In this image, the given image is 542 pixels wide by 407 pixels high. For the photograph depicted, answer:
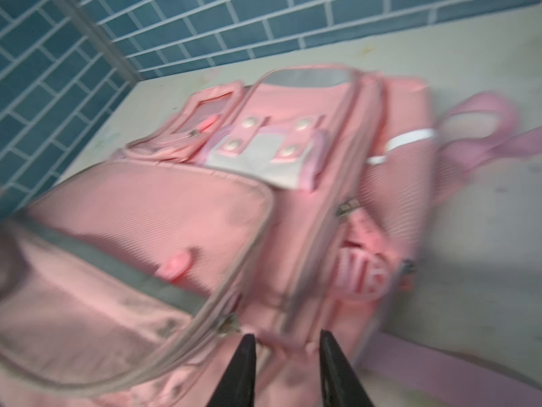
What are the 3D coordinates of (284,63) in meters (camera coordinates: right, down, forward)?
(0.027, -0.243, 0.433)

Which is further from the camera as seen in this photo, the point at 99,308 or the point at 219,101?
the point at 219,101

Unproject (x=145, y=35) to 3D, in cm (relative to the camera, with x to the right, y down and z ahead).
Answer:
(-30.8, -38.6, 59.3)

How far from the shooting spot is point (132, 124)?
0.568 m

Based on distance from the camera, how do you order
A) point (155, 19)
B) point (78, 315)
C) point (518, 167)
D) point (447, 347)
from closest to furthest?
point (78, 315) → point (447, 347) → point (518, 167) → point (155, 19)

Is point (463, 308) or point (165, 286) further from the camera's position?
point (463, 308)

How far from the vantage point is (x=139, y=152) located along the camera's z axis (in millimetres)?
266

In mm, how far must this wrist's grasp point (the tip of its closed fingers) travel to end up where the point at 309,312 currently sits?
49

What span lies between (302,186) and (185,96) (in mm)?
476

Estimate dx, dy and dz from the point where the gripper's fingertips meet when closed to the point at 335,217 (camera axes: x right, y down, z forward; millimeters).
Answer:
(40, -44, 64)

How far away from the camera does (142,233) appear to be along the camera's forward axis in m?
0.167

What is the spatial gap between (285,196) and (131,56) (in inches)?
29.57

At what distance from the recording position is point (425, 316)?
6.44 inches

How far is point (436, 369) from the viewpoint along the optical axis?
5.76 inches

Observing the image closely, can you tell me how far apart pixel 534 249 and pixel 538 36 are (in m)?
0.247

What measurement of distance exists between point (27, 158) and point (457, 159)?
84.0 centimetres

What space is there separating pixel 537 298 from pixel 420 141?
0.126 meters

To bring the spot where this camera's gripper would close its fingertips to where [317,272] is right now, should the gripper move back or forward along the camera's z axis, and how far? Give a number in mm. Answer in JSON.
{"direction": "forward", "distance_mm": 55}

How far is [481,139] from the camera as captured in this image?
0.212 m

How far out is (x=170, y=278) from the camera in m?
0.137

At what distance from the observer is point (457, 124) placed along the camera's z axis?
230 mm

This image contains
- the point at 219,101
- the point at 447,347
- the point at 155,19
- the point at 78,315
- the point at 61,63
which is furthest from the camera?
the point at 61,63

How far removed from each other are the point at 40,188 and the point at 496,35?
3.018 ft

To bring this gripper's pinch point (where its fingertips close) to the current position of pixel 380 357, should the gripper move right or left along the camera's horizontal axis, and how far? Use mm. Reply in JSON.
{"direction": "right", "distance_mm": 75}

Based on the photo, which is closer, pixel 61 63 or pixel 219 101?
pixel 219 101

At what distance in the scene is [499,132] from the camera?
209 mm

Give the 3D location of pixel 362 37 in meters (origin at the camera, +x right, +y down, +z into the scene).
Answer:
(0.158, -0.263, 0.392)
